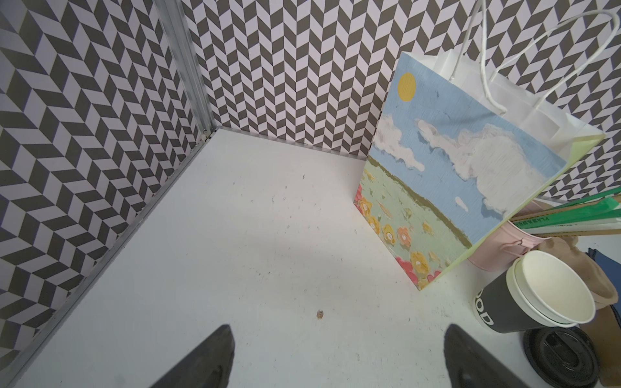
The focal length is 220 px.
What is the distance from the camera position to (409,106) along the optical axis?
0.282 m

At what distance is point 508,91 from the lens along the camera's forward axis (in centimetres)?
27.4

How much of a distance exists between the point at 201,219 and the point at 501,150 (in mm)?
451

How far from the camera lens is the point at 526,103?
263 mm

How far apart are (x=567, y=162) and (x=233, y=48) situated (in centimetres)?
56.0

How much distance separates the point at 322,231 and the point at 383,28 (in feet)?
1.229

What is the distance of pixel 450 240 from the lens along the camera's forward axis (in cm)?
29.3

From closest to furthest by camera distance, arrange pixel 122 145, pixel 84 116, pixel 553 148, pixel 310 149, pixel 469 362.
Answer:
pixel 469 362 < pixel 553 148 < pixel 84 116 < pixel 122 145 < pixel 310 149

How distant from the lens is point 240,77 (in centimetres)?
48.8

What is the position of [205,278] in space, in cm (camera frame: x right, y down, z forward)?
(-20.1, 9.8, 33.6)

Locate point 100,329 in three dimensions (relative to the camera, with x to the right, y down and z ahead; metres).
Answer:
(-0.304, 0.142, 0.281)

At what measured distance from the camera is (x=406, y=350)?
0.323 metres

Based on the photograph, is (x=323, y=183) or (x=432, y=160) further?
(x=323, y=183)

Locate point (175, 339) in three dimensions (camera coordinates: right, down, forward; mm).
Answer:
(-211, 157, 286)

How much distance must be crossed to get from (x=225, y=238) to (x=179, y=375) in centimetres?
35.3

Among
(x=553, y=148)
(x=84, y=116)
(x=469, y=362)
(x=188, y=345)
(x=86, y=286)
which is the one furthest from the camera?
(x=86, y=286)

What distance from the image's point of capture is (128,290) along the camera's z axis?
311mm

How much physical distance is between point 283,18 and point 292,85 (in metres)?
0.109

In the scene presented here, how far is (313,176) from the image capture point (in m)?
0.509

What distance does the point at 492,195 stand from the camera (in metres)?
0.231

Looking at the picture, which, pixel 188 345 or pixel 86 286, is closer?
pixel 188 345

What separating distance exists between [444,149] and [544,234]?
244mm

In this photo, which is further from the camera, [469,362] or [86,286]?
[86,286]
